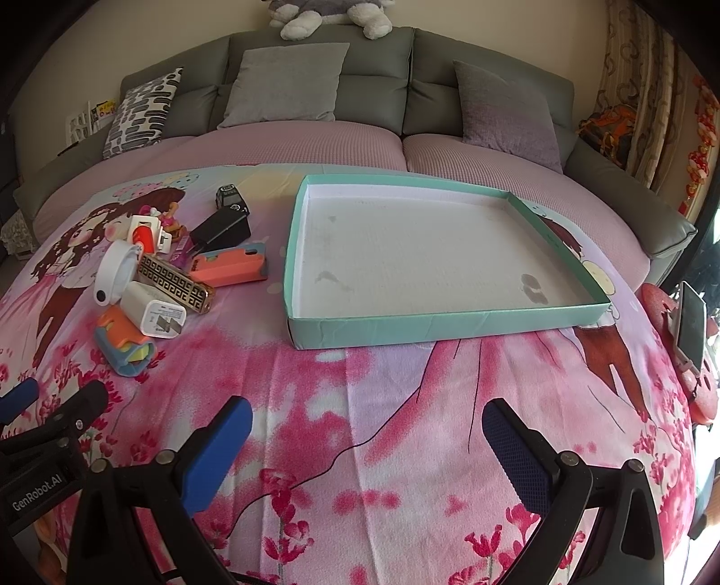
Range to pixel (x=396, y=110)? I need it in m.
Depth: 0.795 m.
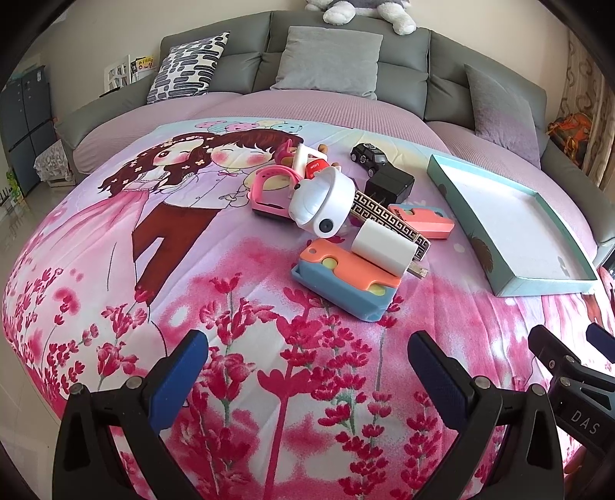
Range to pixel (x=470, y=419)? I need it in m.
Depth: 0.046 m.
